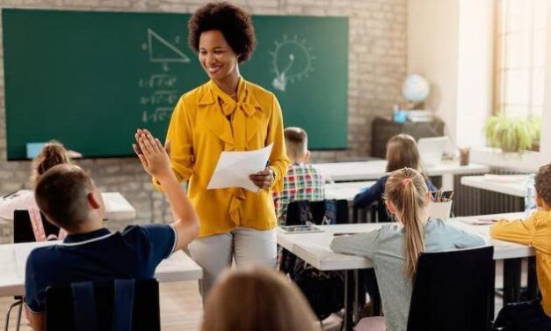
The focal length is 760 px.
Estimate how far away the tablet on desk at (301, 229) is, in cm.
348.8
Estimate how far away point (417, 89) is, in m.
7.191
